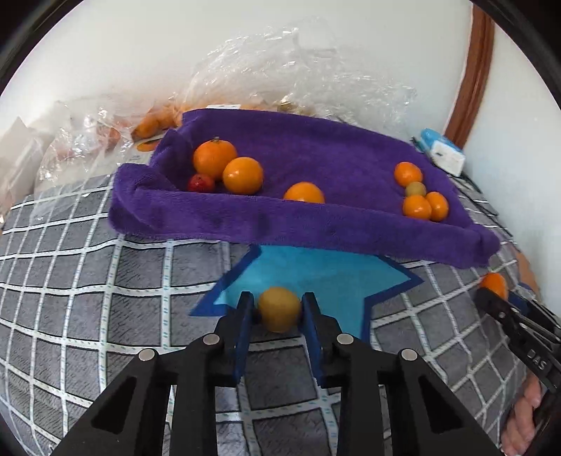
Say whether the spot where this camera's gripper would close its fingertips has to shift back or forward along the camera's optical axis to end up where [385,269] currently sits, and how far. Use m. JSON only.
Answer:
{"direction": "forward", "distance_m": 0.025}

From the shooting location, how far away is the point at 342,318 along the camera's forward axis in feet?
0.415

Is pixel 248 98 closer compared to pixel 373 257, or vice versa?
pixel 373 257

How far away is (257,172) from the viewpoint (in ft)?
0.559

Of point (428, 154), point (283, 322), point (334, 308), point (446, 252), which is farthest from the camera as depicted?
point (428, 154)

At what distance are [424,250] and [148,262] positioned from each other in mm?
222

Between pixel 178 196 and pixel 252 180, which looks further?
pixel 252 180

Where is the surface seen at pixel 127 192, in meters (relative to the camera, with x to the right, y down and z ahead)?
(-0.106, -0.037, 0.123)

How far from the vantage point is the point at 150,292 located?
0.390 ft

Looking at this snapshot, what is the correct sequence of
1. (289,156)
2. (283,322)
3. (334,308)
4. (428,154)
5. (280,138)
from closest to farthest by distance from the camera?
(283,322), (334,308), (289,156), (280,138), (428,154)

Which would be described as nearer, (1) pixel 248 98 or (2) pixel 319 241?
(2) pixel 319 241

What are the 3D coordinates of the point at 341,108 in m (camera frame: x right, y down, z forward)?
(0.106, -0.223, 0.294)

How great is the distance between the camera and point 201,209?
0.428ft

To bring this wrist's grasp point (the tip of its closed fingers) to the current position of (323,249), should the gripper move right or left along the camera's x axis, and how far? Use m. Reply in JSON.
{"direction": "right", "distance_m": 0.035}

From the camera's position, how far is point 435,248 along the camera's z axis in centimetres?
15.8

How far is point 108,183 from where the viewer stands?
172 mm

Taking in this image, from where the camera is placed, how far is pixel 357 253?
160 mm

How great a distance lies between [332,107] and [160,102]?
0.962ft

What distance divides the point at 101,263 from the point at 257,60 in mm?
367

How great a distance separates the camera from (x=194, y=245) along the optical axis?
14.7cm

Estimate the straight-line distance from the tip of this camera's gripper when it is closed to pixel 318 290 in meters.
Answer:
0.029

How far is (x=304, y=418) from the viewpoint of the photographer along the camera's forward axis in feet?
0.271

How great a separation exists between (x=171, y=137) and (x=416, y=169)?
0.928 feet

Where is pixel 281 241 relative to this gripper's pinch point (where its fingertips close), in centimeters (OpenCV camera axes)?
(0.3, -3.6, 2.0)

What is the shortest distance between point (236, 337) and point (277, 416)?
5.1 cm

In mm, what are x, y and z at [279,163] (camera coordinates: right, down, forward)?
(3, -87, 225)

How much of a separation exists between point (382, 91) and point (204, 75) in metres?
0.315
